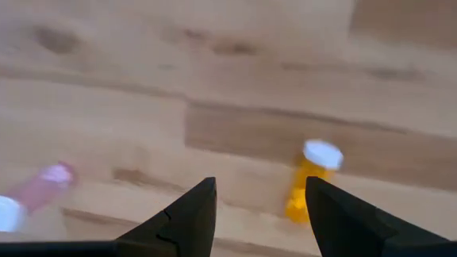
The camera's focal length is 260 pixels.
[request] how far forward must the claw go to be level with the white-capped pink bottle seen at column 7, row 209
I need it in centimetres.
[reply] 5.2 centimetres in the pointing direction.
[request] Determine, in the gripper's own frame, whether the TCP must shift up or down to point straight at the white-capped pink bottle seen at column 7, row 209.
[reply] It's down in the gripper's frame.
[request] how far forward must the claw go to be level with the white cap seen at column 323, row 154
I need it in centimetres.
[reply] 7.3 centimetres in the pointing direction.
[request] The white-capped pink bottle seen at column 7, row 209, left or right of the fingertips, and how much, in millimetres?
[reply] Estimate: 171 millimetres to the left.
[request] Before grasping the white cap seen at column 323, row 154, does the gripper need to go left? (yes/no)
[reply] no
